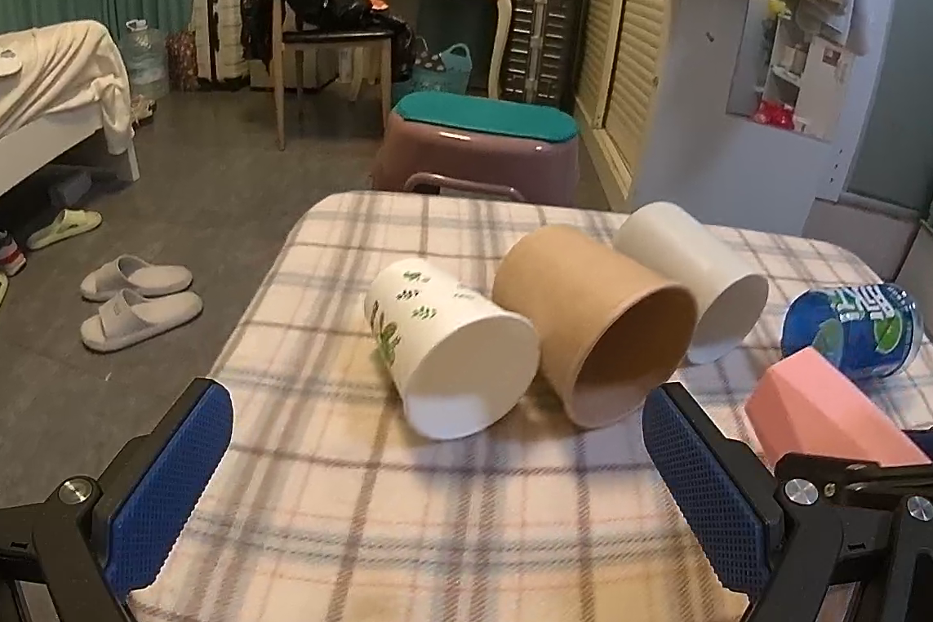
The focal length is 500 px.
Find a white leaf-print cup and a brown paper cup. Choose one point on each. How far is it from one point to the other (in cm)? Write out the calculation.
White leaf-print cup: pixel (455, 345), depth: about 21.2 cm
Brown paper cup: pixel (602, 329), depth: about 20.4 cm
Difference in the image plane: about 6.3 cm
Depth difference = 21.2 - 20.4 = 0.8 cm
Straight-line distance = sqrt(difference in the image plane^2 + depth difference^2) = sqrt(6.3^2 + 0.8^2) = 6.4 cm
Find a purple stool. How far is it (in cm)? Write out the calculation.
Location: (480, 149)
Edge pixels: (384, 138), (578, 155)
Span in the image = sqrt((578 - 384)^2 + (155 - 138)^2) = 195 px
Physical span: about 31.7 cm
Distance = focal length * physical span / span in the image = 500 * 31.7 / 195 = 81.3 cm
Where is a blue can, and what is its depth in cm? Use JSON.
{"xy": [855, 329], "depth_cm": 22.5}
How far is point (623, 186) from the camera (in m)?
1.489
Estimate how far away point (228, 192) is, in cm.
153.3
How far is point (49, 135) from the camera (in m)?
1.095
